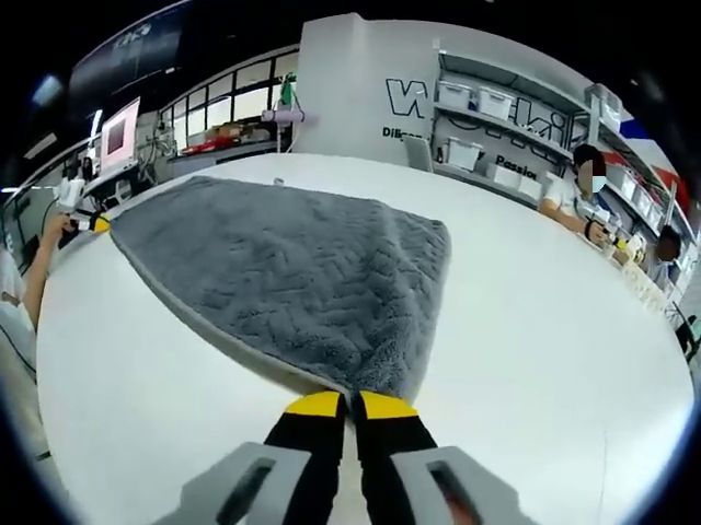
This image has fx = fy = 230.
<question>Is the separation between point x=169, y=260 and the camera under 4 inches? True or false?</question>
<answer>false</answer>
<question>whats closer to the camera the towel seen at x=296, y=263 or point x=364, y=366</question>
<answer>point x=364, y=366</answer>
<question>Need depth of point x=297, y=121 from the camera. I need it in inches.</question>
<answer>79.9</answer>
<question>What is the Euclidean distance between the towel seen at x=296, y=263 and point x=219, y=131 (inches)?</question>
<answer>103.1</answer>
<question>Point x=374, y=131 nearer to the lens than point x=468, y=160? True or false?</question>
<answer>false</answer>
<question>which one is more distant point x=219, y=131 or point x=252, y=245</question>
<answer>point x=219, y=131</answer>
